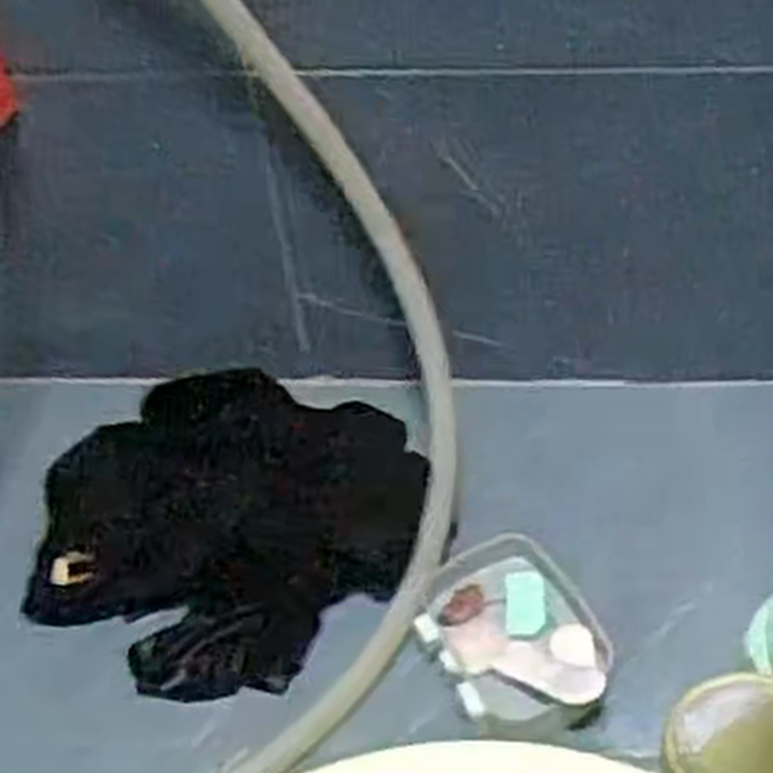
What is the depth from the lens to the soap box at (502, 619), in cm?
77.3
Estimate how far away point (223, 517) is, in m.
0.80
